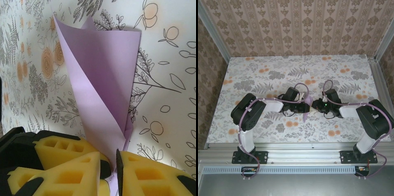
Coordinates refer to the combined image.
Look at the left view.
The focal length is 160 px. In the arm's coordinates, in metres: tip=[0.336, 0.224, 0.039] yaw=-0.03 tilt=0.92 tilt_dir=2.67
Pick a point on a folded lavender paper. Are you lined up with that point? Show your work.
Folded lavender paper: at (98, 81)
Going straight down, the gripper lands at: (138, 146)
Gap right in the image ≈ -0.029 m
Gap up in the image ≈ 0.045 m
Image right, in the arm's axes = (cos(yaw), sin(yaw)) = (cos(-0.03), sin(-0.03)) = (1.000, -0.030)
Image up, in the arm's axes = (-sin(yaw), cos(yaw)) = (0.030, 1.000)
Move = gap right × image right + gap up × image up = -0.029 × (1.000, -0.030) + 0.045 × (0.030, 1.000) = (-0.028, 0.046) m
Goal = tip + move = (0.336, 0.224) + (-0.028, 0.046) = (0.308, 0.270) m
Length of the move = √((-0.028)² + 0.046²) = 0.054 m
Lined up (within 0.02 m)? 0.054 ≥ 0.02, so no
